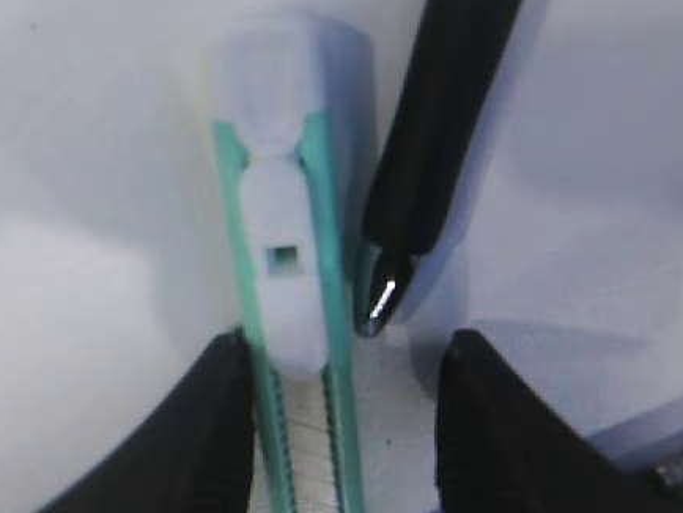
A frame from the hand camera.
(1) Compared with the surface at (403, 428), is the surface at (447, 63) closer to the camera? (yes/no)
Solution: yes
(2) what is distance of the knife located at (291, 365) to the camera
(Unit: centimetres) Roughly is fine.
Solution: approx. 11 centimetres
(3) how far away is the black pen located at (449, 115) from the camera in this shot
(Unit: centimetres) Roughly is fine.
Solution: approx. 10 centimetres
